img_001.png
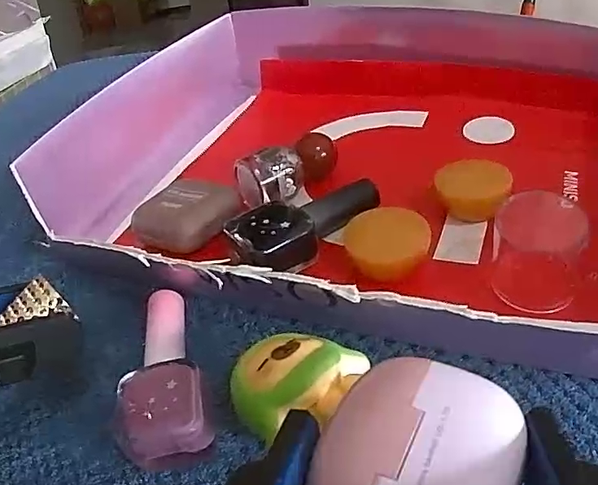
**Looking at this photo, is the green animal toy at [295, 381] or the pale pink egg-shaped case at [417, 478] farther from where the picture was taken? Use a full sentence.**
Depth comparison of the green animal toy at [295, 381] and the pale pink egg-shaped case at [417, 478]: the farther is the green animal toy.

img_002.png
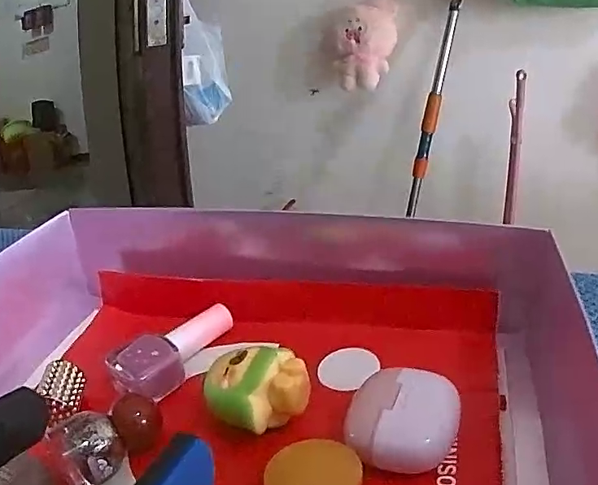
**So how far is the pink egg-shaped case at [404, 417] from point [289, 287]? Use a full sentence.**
Measured point to point, the pink egg-shaped case at [404, 417] and point [289, 287] are 4.6 inches apart.

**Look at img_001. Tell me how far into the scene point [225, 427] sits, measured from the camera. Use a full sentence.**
From where the picture was taken, point [225, 427] is about 6.8 inches away.

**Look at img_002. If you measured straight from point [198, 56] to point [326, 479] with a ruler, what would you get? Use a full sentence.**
The real-world distance between point [198, 56] and point [326, 479] is approximately 36.4 inches.

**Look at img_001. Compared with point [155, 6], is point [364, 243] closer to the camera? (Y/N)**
Y

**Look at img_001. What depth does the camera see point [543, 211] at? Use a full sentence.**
Looking through the camera, point [543, 211] is about 7.0 inches away.

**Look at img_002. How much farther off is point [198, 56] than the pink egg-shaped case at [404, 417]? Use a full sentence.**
Subtracting the depth of the pink egg-shaped case at [404, 417] from that of point [198, 56] gives 29.8 inches.

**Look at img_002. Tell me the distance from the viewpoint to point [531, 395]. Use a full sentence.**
Relative to the camera, point [531, 395] sits at a depth of 8.1 inches.

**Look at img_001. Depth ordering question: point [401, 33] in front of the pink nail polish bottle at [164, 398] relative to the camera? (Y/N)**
N

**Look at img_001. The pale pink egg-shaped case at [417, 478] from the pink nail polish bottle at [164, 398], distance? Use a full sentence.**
The estimated distance from the pink nail polish bottle at [164, 398] to the pale pink egg-shaped case at [417, 478] is 4.2 inches.

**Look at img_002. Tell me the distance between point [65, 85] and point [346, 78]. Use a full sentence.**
The 3D distance between point [65, 85] and point [346, 78] comes to 142.0 inches.

